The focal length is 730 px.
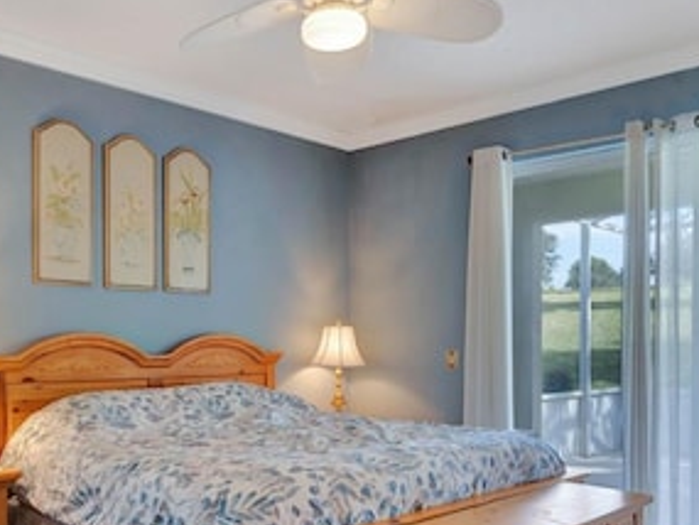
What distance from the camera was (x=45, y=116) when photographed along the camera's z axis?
4014mm

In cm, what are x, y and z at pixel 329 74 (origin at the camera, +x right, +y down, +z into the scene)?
(-9, -74, 302)

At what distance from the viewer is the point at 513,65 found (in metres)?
4.52

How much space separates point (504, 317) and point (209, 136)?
7.54 ft

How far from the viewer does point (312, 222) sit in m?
5.63

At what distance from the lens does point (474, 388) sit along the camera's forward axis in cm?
498

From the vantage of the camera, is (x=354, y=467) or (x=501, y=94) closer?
(x=354, y=467)

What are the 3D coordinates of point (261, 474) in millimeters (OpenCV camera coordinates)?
(-319, 759, 2524)

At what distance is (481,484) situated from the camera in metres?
3.06

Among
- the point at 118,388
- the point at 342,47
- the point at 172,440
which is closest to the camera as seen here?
the point at 342,47

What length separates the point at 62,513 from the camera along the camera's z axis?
2.97 metres

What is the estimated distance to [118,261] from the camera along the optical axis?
4.28 m

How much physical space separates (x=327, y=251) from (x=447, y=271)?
3.18 feet

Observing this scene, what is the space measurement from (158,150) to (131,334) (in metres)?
1.17

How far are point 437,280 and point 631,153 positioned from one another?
5.05 feet

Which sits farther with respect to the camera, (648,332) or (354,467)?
(648,332)

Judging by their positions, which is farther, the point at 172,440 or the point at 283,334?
the point at 283,334

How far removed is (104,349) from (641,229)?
3.16 meters

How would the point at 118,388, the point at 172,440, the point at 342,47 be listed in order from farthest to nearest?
the point at 118,388, the point at 172,440, the point at 342,47

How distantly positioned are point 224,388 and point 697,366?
2632 mm

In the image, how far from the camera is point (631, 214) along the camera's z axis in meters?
4.46

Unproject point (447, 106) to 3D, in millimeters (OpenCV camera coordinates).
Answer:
(652, -1057, 5302)

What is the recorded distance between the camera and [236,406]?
4.16 meters
